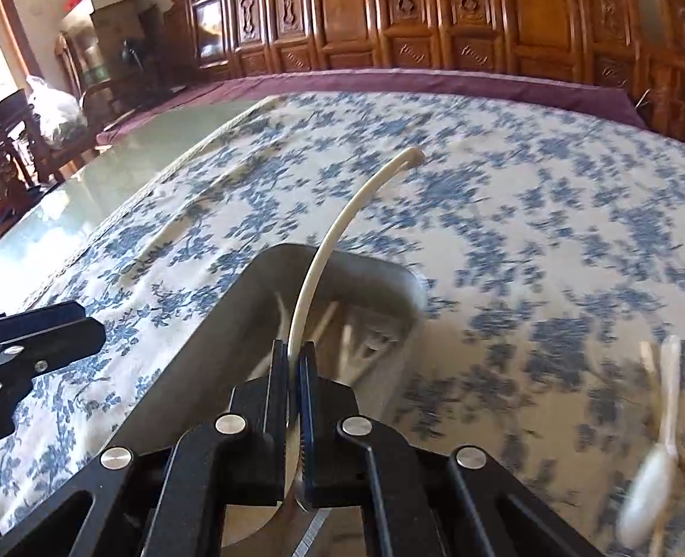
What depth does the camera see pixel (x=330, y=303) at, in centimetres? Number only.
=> 27.3
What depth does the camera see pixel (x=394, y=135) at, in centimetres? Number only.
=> 47.0
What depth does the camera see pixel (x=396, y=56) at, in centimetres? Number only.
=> 110.8
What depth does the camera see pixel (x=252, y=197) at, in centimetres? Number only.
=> 40.7
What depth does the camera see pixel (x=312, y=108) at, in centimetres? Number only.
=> 59.7
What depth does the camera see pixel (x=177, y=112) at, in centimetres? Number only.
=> 81.0
